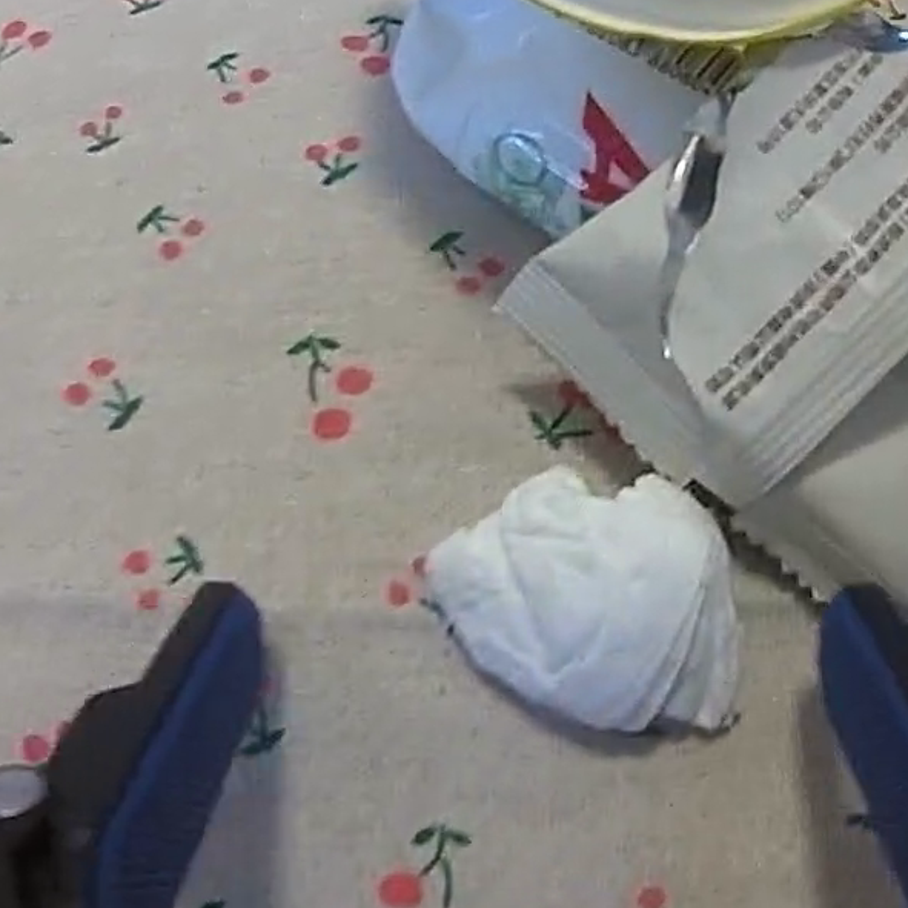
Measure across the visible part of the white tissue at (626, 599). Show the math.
Actual span: about 4.1 cm
Opposite edges: (432, 599), (733, 599)
Span in the image = 733 - 432 = 301 px
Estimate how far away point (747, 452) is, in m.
0.123
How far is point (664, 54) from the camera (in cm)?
14.5
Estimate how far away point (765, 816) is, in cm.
12.3
